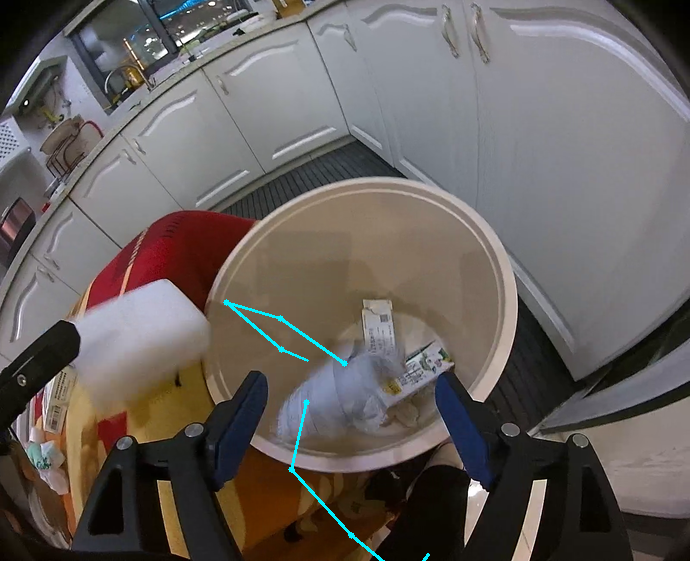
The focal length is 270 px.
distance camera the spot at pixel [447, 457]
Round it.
About 16 inches
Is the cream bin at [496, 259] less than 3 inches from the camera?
Nope
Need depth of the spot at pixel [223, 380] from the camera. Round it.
About 8 inches
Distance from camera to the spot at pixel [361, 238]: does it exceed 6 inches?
Yep
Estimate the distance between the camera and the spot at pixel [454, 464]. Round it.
About 15 inches
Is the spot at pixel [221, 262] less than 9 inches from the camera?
Nope
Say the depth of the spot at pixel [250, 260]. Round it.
About 11 inches
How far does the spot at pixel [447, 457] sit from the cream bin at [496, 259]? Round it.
About 15 inches
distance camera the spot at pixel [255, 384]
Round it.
About 4 inches
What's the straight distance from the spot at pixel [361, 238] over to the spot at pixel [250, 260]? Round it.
About 5 inches
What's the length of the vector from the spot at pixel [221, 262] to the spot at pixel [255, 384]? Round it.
About 9 inches
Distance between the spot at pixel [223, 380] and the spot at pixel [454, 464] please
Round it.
About 16 inches
